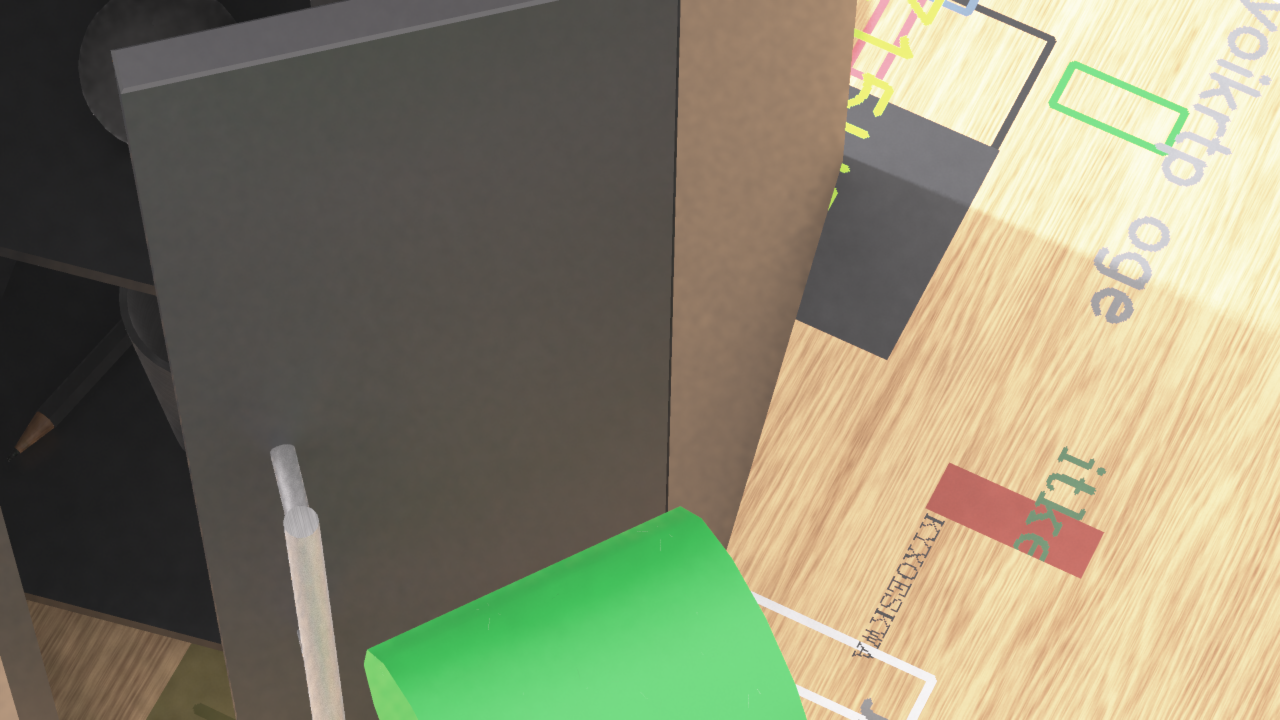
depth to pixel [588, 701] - 1.28 metres
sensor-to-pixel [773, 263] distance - 1.76 metres
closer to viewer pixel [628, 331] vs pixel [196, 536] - Pixel [628, 331]
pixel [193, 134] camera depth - 1.28 metres
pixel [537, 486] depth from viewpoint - 1.54 metres
